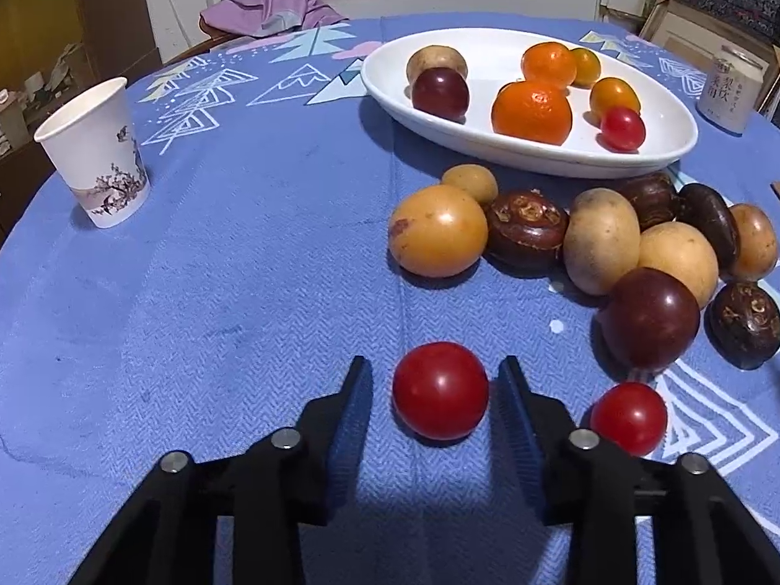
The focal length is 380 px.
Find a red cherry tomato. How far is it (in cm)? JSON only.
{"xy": [440, 390], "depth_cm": 10.5}
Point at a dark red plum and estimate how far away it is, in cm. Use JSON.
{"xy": [650, 318], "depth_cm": 11.5}
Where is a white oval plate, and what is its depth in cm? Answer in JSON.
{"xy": [502, 57], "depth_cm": 32.5}
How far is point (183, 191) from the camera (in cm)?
20.6
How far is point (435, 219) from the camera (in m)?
0.14
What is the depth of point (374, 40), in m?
0.39
